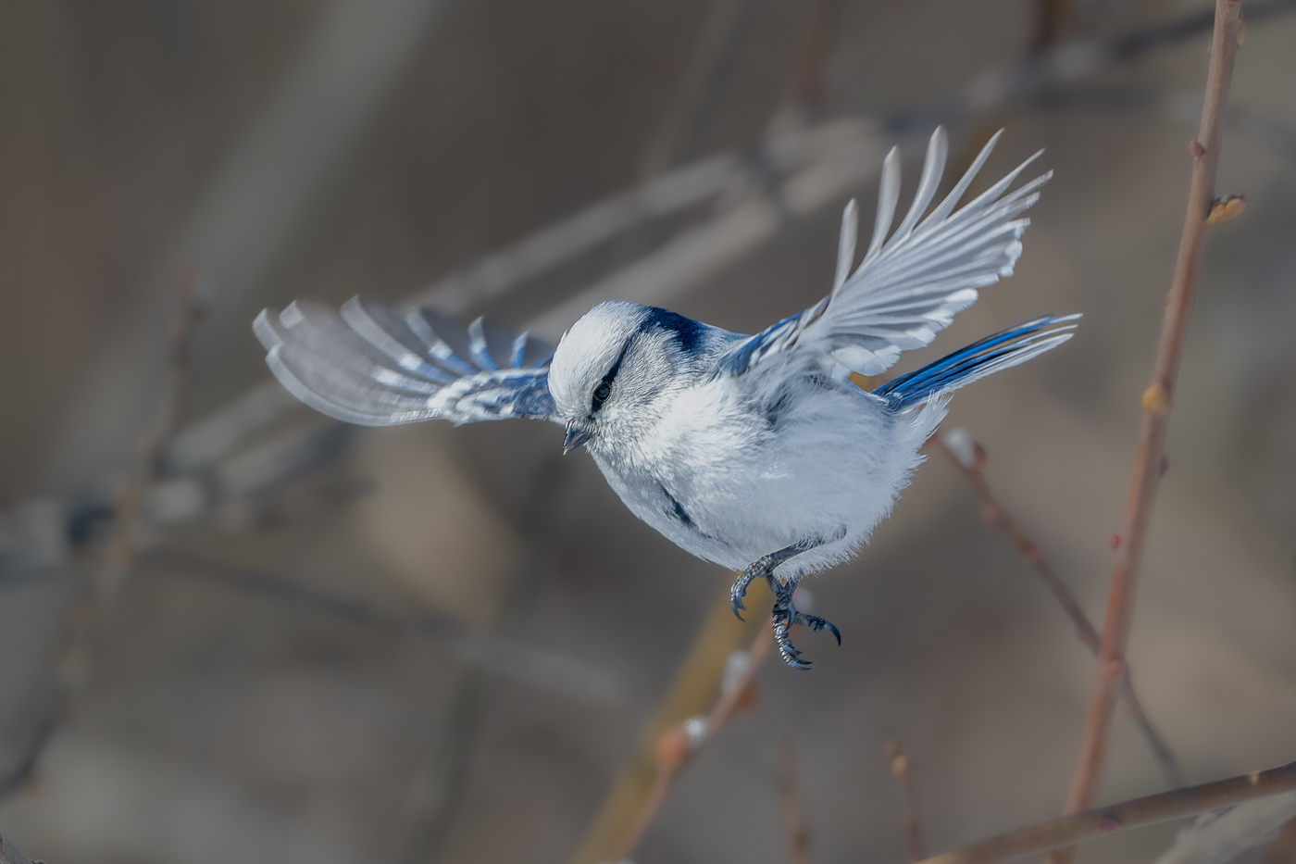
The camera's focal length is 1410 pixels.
Input: What distance separates the surface at 741,513 from the camera?
Options: 79.9 cm | 47.9 cm | 28.7 cm
Output: 28.7 cm
Input: If you stretched a string from the bird seen at 719,388 straight to the brown branch seen at 1059,593, how long would it be?
Options: 9.7 cm | 5.0 cm
Output: 9.7 cm
Input: camera to the brown branch seen at 1059,593 distance pls
Options: 4.5 cm | 16.9 cm | 32.6 cm | 8.7 cm
Output: 32.6 cm
Input: Depth reading at the bird seen at 719,388?
Options: 63.6 cm | 6.4 cm | 29.6 cm | 13.8 cm
Output: 29.6 cm
Input: From this vantage point, how far off is the surface at 645,398?
Options: 31.4 cm | 14.4 cm
Output: 31.4 cm
Input: what's the real distance the surface at 746,394 to the surface at 741,513
Options: 3.8 cm | 2.4 cm | 9.3 cm | 6.0 cm
Output: 2.4 cm
